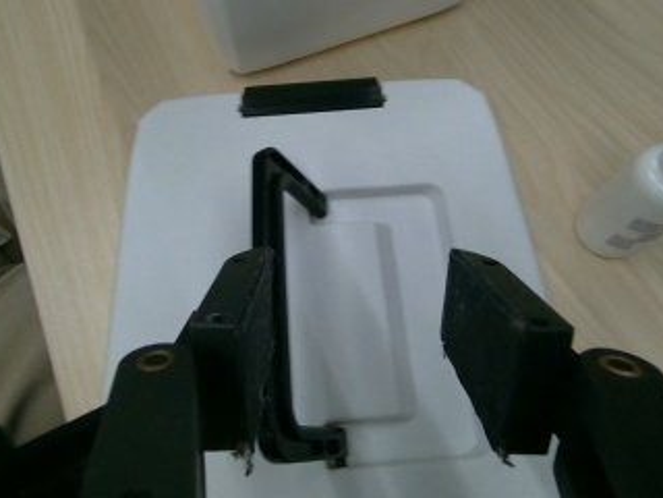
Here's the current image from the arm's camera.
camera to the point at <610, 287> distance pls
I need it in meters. 0.213 m.
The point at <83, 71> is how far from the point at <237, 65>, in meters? 0.096 m.
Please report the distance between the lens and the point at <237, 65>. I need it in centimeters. 24.6 cm.
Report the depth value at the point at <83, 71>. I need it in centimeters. 26.0 cm.
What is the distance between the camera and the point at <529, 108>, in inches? 10.0 in.
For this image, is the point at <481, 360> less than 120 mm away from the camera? Yes.
